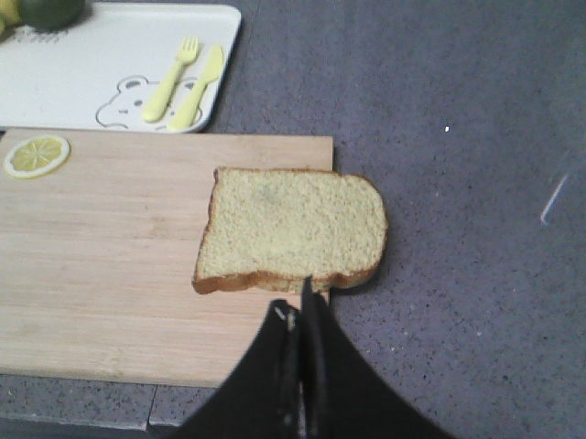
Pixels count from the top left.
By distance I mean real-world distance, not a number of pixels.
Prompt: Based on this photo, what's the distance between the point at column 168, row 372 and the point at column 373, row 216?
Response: 18.5 cm

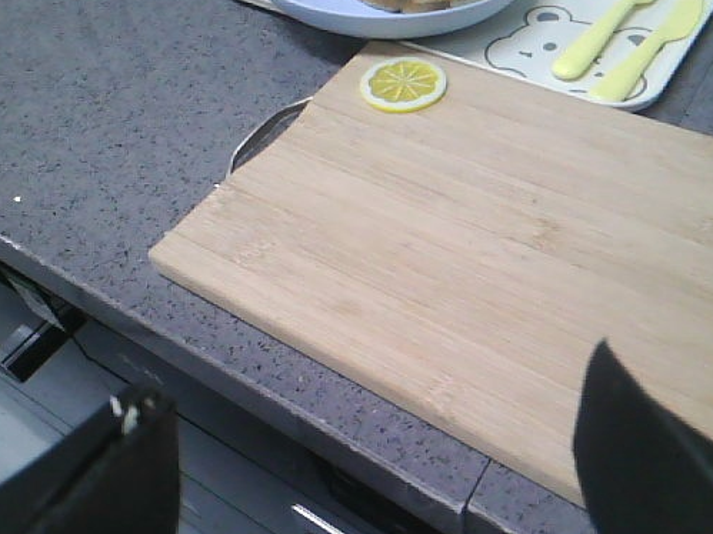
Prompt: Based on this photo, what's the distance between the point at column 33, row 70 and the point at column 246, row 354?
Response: 33.4 cm

